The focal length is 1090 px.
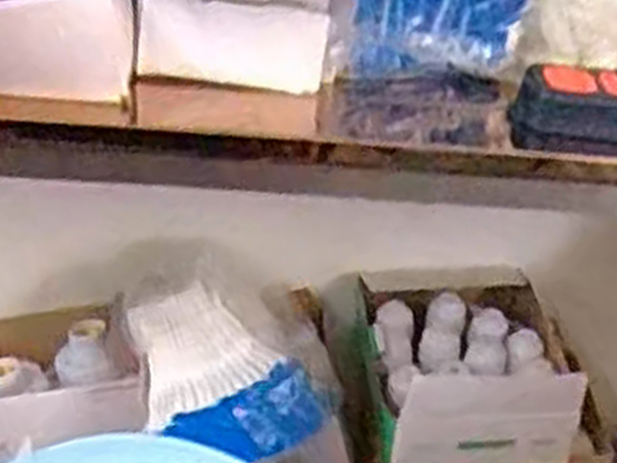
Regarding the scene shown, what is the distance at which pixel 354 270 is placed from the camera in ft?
3.44

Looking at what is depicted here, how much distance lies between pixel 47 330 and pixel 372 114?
45.7 centimetres

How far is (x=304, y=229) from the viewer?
1018 mm

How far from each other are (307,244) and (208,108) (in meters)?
0.32

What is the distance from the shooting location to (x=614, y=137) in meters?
0.74

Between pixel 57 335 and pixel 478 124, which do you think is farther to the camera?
pixel 57 335

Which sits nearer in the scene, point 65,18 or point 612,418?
point 65,18

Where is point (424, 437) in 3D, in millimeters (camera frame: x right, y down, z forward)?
(100, 177, 928)

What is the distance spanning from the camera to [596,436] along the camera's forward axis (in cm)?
96.8

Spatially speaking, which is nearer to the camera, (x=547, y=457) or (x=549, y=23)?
(x=549, y=23)

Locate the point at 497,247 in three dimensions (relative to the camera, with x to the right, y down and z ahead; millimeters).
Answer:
(181, 16, 1040)

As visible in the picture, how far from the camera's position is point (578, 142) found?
0.74 metres

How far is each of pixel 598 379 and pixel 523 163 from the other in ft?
1.89

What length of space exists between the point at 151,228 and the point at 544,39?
407 millimetres

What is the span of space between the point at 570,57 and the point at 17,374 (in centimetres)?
56.1

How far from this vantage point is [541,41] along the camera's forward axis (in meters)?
0.77

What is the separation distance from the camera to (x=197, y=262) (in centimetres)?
102.1

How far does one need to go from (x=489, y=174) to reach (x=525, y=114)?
0.172 ft

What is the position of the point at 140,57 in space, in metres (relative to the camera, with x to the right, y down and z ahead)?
(-0.108, -0.112, 0.706)

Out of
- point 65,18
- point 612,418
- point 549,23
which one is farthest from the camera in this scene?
point 612,418

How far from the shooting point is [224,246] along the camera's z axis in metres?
1.02

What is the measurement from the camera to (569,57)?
0.77 m

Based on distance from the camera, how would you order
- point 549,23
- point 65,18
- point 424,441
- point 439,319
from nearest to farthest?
point 65,18 < point 549,23 < point 424,441 < point 439,319
